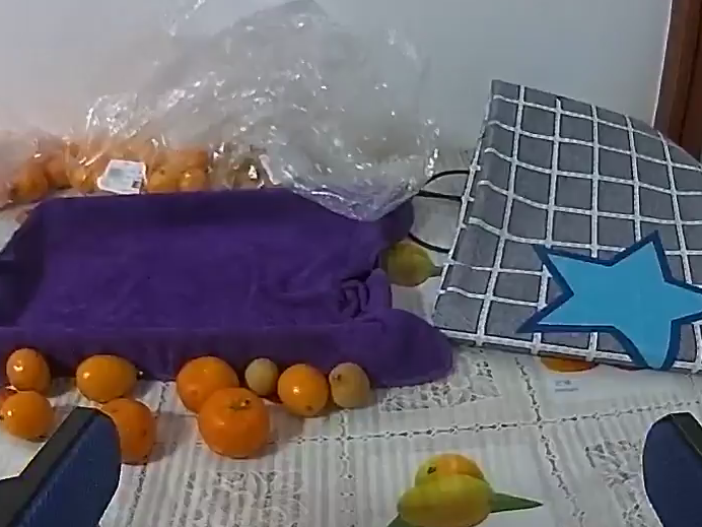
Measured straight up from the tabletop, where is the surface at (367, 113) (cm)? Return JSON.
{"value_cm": 9.4}
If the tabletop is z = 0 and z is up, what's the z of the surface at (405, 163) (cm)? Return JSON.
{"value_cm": 5.9}
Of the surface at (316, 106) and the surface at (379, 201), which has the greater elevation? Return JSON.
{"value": "surface at (316, 106)"}
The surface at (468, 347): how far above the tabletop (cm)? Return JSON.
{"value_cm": 0.0}
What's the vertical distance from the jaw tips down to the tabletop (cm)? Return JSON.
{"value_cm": 19.5}
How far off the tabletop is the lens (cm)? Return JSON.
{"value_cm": 29.3}
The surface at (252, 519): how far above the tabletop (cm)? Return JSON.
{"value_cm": 0.0}
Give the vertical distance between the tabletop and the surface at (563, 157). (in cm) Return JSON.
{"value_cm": 5.8}
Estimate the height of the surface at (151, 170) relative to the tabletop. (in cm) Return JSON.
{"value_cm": 2.9}
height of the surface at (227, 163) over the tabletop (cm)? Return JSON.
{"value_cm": 3.0}
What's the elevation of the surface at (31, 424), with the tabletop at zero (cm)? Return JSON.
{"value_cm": 1.6}
